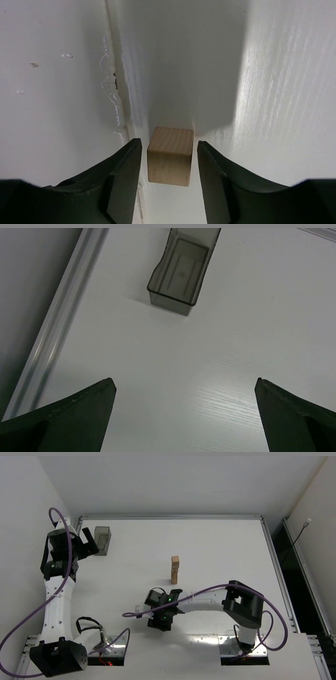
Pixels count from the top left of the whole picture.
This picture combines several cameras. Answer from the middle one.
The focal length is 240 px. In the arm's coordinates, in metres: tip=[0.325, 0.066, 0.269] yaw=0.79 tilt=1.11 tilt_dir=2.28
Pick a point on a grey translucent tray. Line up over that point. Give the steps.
Grey translucent tray: pixel (183, 267)
Where the gripper would land: (166, 400)
Error right in the picture ~ 0.027 m
Error up in the picture ~ 0.245 m
Picture right, in the arm's axes = (cos(yaw), sin(yaw)) = (cos(0.79), sin(0.79)) = (0.704, 0.710)
Picture up, in the arm's axes = (-sin(yaw), cos(yaw)) = (-0.710, 0.704)
Move = error right * picture right + error up * picture up = 0.027 * (0.704, 0.710) + 0.245 * (-0.710, 0.704) = (-0.155, 0.192) m
New position = tip + move = (0.325, 0.066) + (-0.155, 0.192) = (0.170, 0.258) m
Length of the move = sqrt((-0.155)**2 + 0.192**2) = 0.247 m
Lined up to begin with (within 0.02 m)? 0.247 >= 0.02, so no
